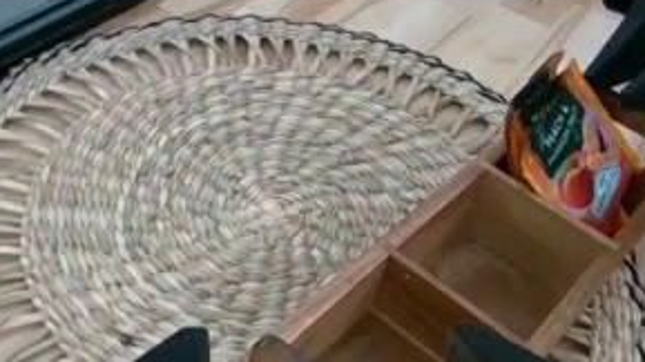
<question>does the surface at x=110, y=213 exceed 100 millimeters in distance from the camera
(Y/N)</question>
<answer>Y</answer>
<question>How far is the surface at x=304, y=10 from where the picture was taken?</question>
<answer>524 millimeters</answer>
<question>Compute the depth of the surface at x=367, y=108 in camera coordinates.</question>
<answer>446 millimeters</answer>
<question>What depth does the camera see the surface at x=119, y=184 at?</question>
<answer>369 millimeters</answer>
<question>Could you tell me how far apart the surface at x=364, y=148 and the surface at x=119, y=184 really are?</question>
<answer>140 millimeters</answer>
